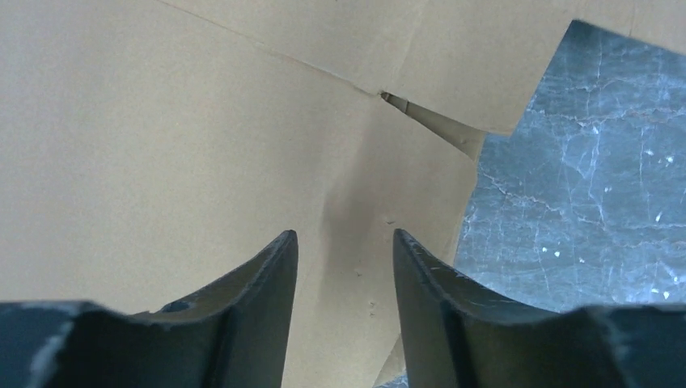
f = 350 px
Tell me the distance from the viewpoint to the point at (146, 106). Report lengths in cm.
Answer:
about 21.4 cm
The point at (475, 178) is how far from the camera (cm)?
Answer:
about 19.4 cm
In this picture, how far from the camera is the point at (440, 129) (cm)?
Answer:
about 19.4 cm
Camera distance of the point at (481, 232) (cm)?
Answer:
about 20.5 cm
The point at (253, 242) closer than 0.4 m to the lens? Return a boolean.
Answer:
true
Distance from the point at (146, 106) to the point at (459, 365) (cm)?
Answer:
about 22.7 cm
